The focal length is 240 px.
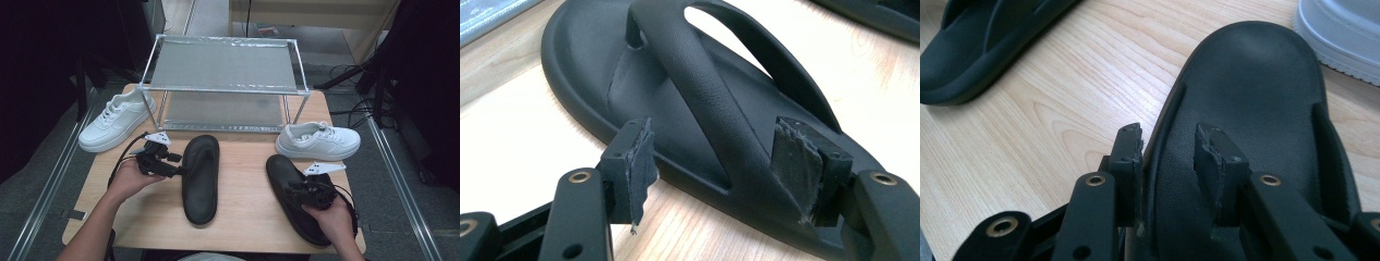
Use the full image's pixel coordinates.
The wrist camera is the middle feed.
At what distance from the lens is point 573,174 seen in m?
0.071

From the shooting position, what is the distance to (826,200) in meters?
0.076

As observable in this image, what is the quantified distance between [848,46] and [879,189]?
255mm

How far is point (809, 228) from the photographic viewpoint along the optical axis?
12.5 cm

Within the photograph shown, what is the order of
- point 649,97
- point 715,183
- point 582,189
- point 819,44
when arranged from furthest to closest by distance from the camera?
1. point 819,44
2. point 649,97
3. point 715,183
4. point 582,189

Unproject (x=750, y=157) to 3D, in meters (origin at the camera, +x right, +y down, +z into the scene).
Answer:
(0.033, 0.015, 0.126)

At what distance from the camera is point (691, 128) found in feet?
0.492

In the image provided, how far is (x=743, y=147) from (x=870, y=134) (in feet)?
0.549

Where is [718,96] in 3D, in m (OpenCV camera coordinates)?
(0.016, -0.018, 0.127)

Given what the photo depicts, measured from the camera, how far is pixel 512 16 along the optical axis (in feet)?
0.561

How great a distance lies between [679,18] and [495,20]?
0.444 ft

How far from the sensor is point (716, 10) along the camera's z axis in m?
0.152

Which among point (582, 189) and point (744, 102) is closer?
point (582, 189)

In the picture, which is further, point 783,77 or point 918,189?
point 918,189

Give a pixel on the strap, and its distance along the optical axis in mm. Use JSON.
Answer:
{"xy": [704, 81], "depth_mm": 126}

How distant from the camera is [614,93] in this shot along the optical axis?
0.153m

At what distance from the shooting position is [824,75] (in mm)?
231

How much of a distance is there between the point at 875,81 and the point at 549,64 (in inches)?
11.97
